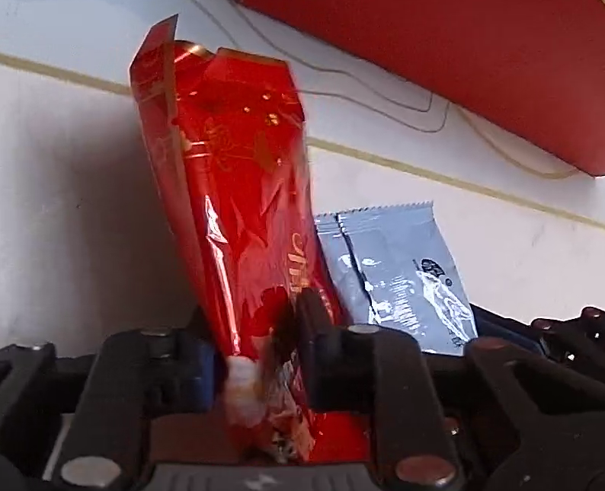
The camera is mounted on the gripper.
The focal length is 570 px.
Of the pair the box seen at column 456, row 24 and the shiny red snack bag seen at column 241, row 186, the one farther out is the box.
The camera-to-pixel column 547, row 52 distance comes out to 214 mm.
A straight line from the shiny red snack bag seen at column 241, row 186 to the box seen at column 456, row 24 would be 131 mm long.
